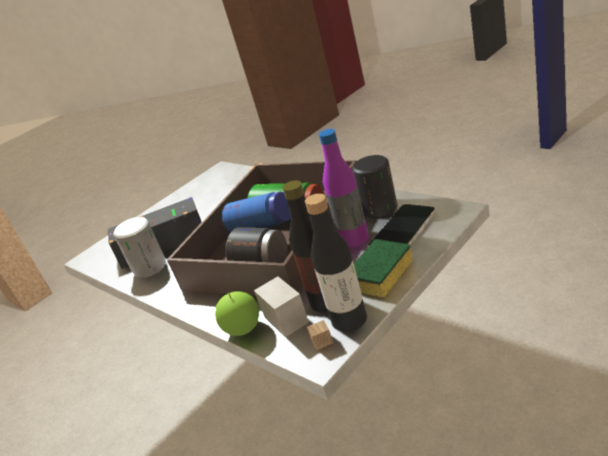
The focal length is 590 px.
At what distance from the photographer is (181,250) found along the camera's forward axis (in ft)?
3.807

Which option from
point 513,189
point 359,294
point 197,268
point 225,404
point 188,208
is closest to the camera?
point 359,294

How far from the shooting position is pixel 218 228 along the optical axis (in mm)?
1266

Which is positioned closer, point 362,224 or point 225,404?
point 362,224

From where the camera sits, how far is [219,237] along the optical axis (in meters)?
1.273

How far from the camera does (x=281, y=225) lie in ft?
4.185

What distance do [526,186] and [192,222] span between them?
5.006 feet

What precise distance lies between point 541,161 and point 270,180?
4.947ft

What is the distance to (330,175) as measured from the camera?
3.512 feet

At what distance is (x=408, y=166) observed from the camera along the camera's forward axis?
2.720m

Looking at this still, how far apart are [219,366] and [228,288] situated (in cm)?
86.7

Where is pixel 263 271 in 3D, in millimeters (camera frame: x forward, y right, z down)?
(1039, -71, 76)

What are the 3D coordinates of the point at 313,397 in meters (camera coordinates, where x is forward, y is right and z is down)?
(1.682, 0.028, 0.484)

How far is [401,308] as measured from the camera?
976 millimetres

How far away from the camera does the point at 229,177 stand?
1572 millimetres

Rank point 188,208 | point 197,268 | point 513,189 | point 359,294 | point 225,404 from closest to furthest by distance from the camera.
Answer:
point 359,294, point 197,268, point 188,208, point 225,404, point 513,189

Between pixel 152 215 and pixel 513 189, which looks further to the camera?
pixel 513 189

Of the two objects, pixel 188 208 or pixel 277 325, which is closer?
pixel 277 325

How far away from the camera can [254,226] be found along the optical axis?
1153mm

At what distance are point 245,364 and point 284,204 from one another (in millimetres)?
895

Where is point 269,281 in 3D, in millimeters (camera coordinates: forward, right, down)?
(1005, -59, 92)

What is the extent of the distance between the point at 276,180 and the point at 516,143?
5.323 feet

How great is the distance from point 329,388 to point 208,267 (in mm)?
352
